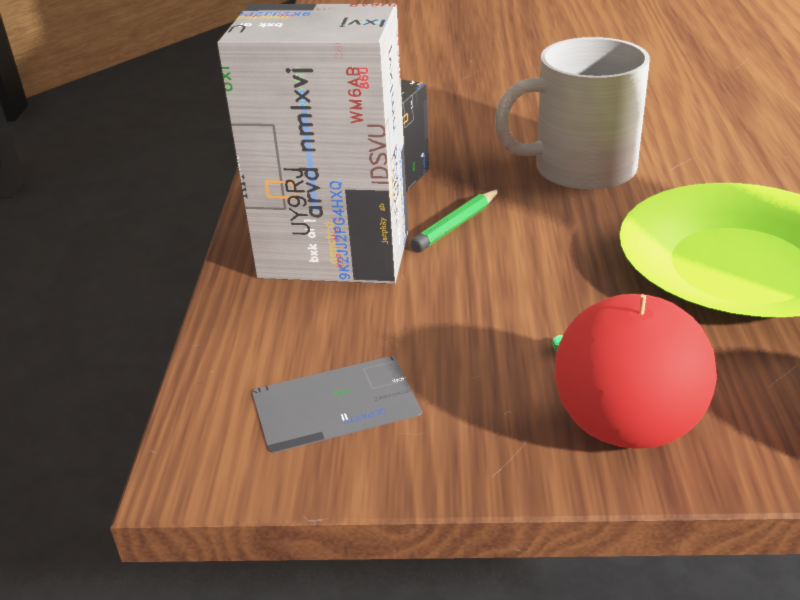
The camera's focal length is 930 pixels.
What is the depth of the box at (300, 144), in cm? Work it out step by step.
Real span ≈ 10.6 cm
Opposite edges: (235, 148), (402, 139)
Span in pixels = √((402 − 235)² + (148 − 139)²) = 167 px
Distance = focal length × real span ÷ span in pixels = 930 × 10.6 ÷ 167 = 59.0 cm
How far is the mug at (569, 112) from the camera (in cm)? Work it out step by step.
Real span ≈ 11.4 cm
Opposite edges: (561, 184), (578, 38)
Span in pixels = √((578 − 561)² + (184 − 38)²) = 147 px
Distance = focal length × real span ÷ span in pixels = 930 × 11.4 ÷ 147 = 72.1 cm
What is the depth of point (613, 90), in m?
0.66
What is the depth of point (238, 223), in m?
0.69
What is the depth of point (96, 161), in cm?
240.0
